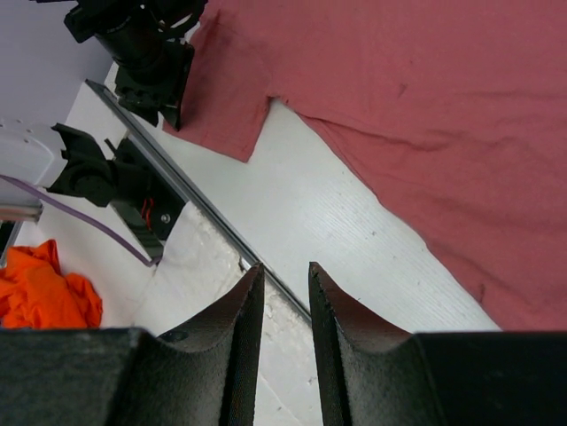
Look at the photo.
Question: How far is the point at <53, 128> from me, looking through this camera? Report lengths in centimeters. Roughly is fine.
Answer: 42 cm

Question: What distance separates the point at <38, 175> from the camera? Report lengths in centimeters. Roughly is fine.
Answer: 39 cm

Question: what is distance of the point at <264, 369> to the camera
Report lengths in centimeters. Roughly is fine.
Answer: 41 cm

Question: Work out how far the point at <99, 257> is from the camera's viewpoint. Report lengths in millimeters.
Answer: 618 mm

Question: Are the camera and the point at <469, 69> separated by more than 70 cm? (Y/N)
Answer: N

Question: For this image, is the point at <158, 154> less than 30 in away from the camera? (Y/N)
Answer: Y

